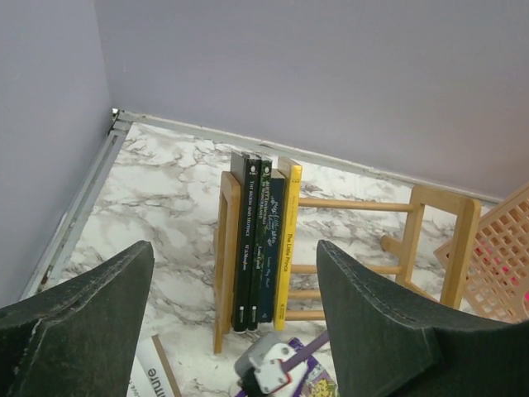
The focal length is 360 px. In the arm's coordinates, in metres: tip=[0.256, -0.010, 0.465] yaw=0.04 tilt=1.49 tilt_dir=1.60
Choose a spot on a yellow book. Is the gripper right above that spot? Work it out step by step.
Yellow book: at (290, 169)
Going straight down, the gripper lands at: (184, 396)
Gap right in the picture ≈ 0.091 m
Gap up in the picture ≈ 0.209 m
Picture right, in the arm's axes = (cos(yaw), sin(yaw)) = (cos(0.04), sin(0.04)) = (0.999, 0.040)
Picture up, in the arm's axes = (-sin(yaw), cos(yaw)) = (-0.040, 0.999)
Move = gap right * picture right + gap up * picture up = 0.091 * (0.999, 0.040) + 0.209 * (-0.040, 0.999) = (0.083, 0.212) m
New position = tip + move = (0.256, -0.010) + (0.083, 0.212) = (0.339, 0.202) m
Length of the move = sqrt(0.083^2 + 0.212^2) = 0.228 m
Lined up (within 0.02 m)? 0.228 >= 0.02, so no
